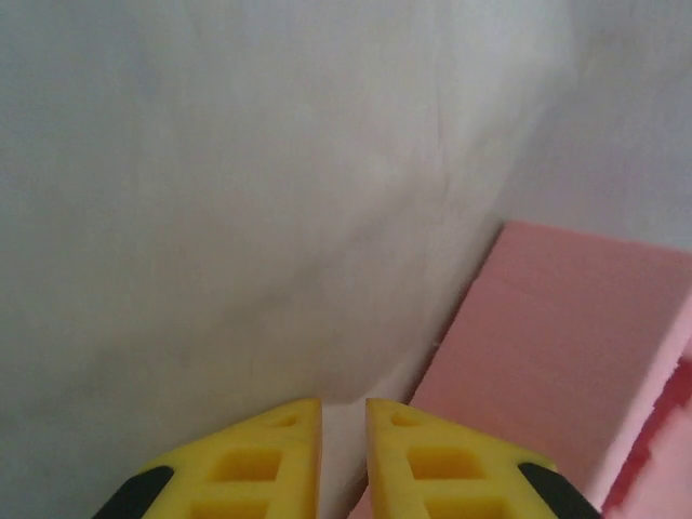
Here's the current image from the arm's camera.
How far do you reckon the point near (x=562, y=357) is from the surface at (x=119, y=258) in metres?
0.081 metres

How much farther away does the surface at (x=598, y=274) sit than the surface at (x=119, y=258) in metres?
0.024 metres

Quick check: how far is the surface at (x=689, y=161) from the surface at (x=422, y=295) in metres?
0.128 metres

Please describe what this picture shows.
The picture shows two yellow gripper fingers at the bottom edge, a pink block-like object at the right, and a pale, whitish-grey surface filling most of the view.

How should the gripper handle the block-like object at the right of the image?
It should be grasped gently by its opposite sides, as it may be made of a soft material that could dent.

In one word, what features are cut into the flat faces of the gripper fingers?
Holes

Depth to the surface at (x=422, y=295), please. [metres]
0.099 metres

